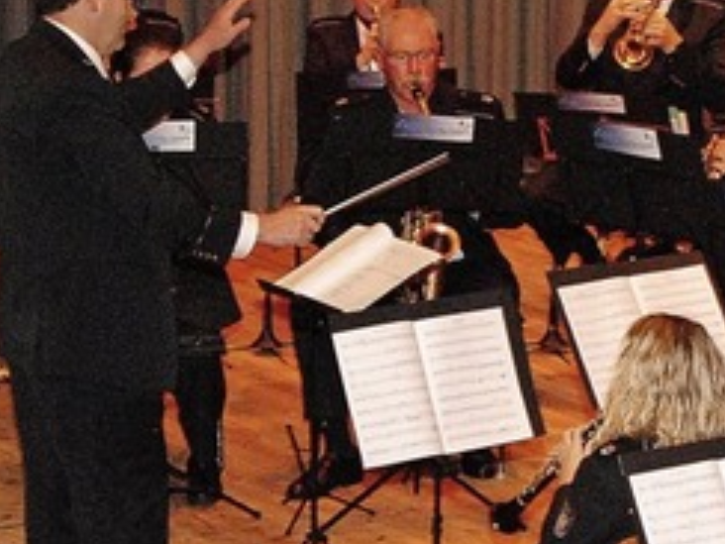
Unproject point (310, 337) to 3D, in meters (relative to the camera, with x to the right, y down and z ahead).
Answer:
(-0.16, 0.21, 8.08)

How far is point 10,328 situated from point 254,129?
6154 millimetres

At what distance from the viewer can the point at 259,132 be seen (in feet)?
39.2

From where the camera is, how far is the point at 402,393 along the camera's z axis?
5709mm

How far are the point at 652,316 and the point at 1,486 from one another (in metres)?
3.43

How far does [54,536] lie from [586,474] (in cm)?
146

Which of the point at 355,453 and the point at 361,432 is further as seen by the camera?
the point at 355,453

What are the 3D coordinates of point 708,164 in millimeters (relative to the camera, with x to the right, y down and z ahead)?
(1069, -331, 7813)

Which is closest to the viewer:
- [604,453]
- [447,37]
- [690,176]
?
[604,453]

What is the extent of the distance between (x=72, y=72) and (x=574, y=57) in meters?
4.21

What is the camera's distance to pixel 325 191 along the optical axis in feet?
25.8

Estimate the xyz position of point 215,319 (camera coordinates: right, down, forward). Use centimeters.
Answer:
(-44, 14, 765)

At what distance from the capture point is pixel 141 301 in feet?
19.1

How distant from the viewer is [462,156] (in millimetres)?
7793

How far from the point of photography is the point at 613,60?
9500mm

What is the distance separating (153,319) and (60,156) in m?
0.43

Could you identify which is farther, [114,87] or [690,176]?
[690,176]

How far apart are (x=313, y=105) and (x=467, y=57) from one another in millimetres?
3593

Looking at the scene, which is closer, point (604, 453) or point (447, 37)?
point (604, 453)

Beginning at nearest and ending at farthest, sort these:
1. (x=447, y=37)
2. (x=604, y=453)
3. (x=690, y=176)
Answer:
(x=604, y=453) < (x=690, y=176) < (x=447, y=37)

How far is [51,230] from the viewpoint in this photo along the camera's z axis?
226 inches

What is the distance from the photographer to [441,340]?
576 cm

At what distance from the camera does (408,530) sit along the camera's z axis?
783 cm
